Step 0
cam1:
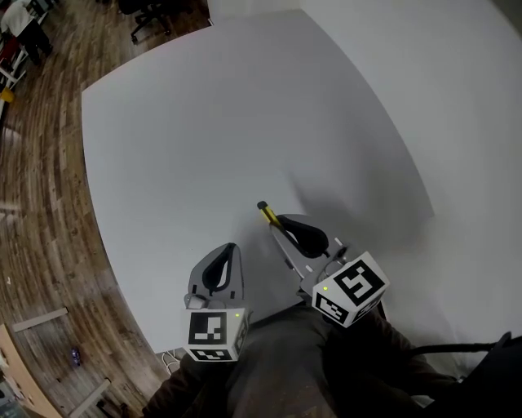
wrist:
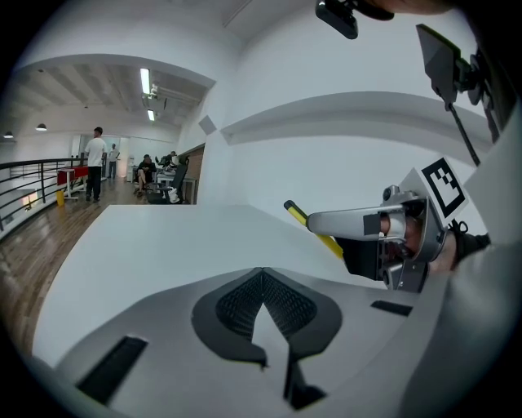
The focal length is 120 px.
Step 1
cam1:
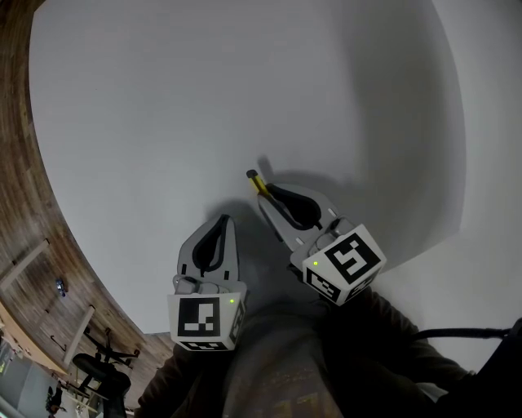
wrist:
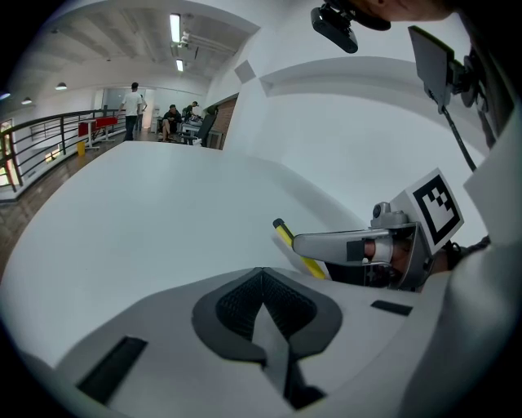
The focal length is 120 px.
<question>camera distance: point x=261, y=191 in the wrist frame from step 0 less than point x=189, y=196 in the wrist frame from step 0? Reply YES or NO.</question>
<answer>YES</answer>
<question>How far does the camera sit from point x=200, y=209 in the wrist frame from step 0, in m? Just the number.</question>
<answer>0.713</answer>
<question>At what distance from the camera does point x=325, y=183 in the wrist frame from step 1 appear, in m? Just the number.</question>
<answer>0.655</answer>
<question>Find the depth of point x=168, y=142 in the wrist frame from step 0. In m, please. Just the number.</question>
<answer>4.073</answer>
